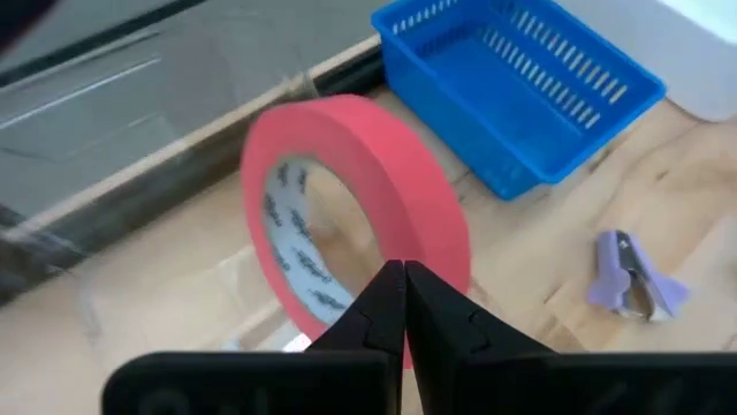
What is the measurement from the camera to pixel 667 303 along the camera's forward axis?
0.686ft

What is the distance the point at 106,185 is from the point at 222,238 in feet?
0.232

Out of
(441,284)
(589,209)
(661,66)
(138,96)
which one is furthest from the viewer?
(661,66)

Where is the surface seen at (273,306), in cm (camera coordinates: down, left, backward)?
(5.3, 5.5, -21.0)

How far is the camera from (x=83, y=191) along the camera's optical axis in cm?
20.8

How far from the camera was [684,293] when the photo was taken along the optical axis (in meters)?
0.213

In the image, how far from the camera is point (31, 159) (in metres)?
0.173

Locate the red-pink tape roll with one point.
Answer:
(358, 219)

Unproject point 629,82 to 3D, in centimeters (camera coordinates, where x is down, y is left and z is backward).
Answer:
(-8.0, -16.1, -23.0)

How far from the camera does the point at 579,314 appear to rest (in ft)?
0.715

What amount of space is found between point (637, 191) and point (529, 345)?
255mm

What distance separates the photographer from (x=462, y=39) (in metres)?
0.301

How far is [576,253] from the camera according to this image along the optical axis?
0.234 metres

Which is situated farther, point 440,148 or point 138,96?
point 440,148

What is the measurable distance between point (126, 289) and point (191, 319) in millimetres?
43

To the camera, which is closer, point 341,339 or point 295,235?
point 341,339

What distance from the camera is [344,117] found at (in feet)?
0.412

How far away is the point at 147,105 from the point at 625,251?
11.01 inches
